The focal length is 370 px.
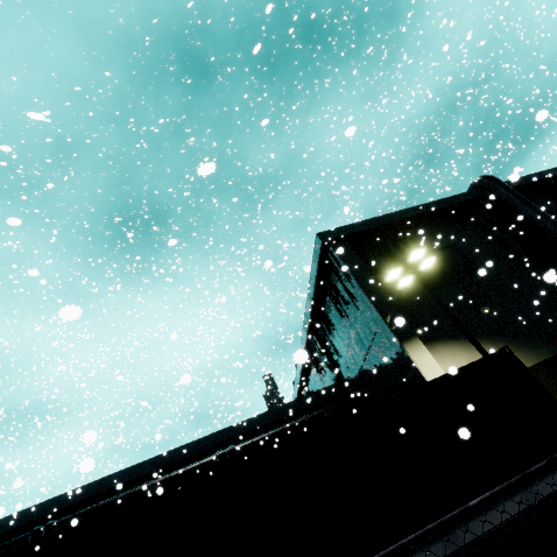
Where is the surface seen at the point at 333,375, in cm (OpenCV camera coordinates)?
(406, 707, 2797)

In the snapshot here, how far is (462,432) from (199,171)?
15.5ft

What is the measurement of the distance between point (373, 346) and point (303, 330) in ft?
28.2

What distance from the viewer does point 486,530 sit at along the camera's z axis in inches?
268

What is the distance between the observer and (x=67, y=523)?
20532mm

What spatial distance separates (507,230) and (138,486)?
26.6m

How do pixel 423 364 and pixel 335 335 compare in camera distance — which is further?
pixel 335 335

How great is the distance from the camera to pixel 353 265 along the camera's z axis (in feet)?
68.5

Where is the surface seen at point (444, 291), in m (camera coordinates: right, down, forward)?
(9.03, 0.69, 20.51)

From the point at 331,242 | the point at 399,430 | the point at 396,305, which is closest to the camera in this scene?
the point at 399,430

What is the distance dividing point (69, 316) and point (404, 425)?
7384 mm

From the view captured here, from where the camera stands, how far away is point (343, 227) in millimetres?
22071

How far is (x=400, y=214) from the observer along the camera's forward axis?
23.0 meters

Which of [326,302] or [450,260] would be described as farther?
[326,302]

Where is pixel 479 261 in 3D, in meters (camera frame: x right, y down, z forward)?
(11.79, -1.02, 22.03)

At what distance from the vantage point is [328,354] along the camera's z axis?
28.5 metres

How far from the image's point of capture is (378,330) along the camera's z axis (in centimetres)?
2061

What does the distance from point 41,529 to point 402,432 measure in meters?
21.9

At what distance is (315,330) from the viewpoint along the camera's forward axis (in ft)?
95.6

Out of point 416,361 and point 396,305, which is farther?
point 396,305

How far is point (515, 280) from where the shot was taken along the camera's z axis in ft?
69.6

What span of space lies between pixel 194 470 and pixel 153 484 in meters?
2.31

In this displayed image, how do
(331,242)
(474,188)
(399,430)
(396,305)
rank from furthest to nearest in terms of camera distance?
(474,188), (331,242), (396,305), (399,430)
